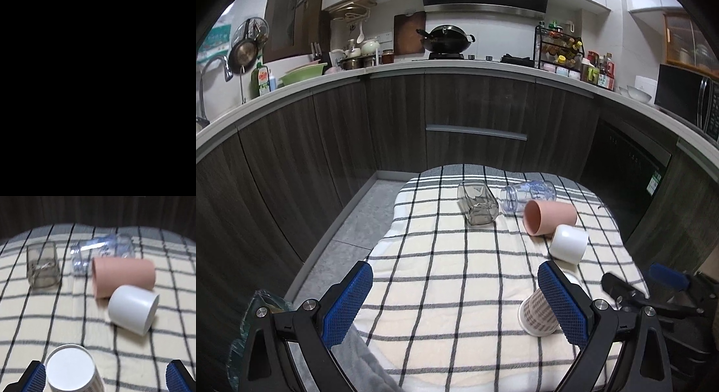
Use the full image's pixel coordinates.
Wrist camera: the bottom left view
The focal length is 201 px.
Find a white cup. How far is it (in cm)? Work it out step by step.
Location: (134, 310)
Edge pixels: (123, 328), (140, 288)
Size in the image = sqrt((140 - 123)**2 + (328 - 288)**2) = 43 px
Real size ~ 6.5 cm
Depth = focal length * real size / size in the image = 201 * 6.5 / 43 = 30.4 cm
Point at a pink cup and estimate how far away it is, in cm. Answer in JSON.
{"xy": [123, 277], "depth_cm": 32.3}
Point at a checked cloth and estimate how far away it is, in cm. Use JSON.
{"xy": [135, 380], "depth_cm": 27.2}
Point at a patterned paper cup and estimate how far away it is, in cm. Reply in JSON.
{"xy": [76, 385], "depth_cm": 17.9}
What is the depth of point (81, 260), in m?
0.369
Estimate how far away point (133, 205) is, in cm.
97.2
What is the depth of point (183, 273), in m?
0.409
